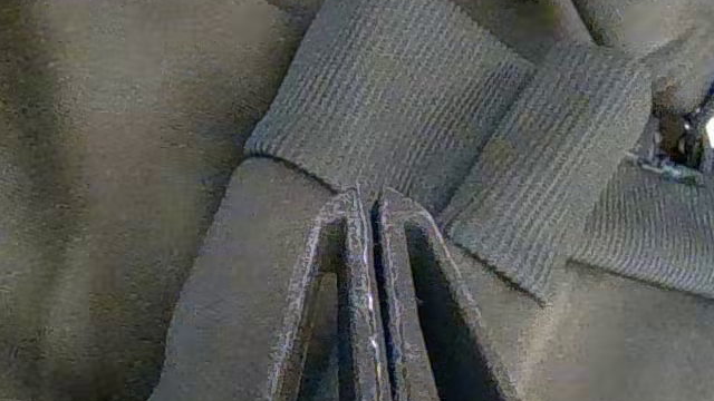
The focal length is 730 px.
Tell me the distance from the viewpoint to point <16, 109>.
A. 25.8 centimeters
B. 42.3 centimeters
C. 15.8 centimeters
C
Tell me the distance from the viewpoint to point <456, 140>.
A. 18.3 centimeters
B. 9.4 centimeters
A
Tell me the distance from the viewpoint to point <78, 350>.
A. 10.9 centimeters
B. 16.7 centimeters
B
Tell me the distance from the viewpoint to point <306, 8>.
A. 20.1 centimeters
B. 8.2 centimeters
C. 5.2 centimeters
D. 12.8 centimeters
A
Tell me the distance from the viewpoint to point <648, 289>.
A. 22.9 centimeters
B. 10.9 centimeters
A
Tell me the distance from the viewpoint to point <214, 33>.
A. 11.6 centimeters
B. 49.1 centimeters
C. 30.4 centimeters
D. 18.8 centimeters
D
